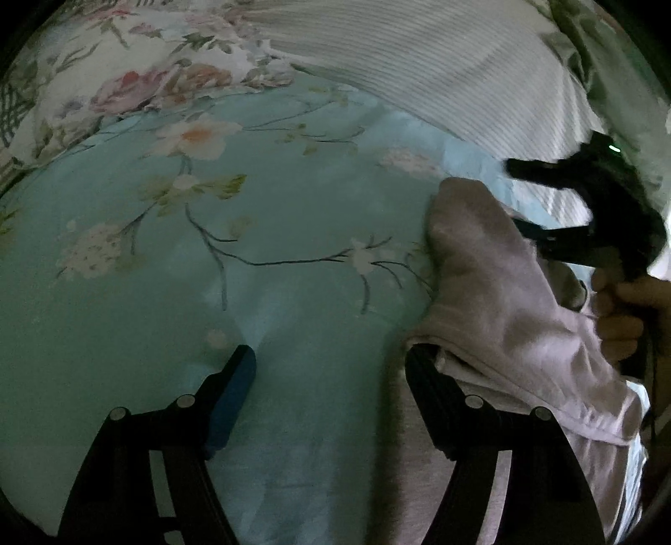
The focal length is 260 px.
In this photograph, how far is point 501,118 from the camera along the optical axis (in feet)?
0.96

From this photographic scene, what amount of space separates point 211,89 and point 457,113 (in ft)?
1.22

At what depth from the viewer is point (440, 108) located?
32.8 centimetres

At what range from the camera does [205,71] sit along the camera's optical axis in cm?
26.3

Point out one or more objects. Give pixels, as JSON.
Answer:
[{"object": "pale garment", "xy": [495, 294]}, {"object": "floral sheet", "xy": [252, 252]}]

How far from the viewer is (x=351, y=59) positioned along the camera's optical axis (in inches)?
12.46

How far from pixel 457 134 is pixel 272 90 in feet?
0.98

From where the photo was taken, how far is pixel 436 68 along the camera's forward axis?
0.28 meters

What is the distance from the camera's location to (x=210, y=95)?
0.24 meters

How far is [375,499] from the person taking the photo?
0.276ft

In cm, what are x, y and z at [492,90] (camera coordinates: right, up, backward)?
(25.6, 29.8, -26.7)

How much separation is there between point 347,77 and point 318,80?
7.7cm

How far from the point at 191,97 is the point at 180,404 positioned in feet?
1.11

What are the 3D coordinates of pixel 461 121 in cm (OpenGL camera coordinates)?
(21.6, 25.9, -32.9)

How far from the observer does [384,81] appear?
33.0cm
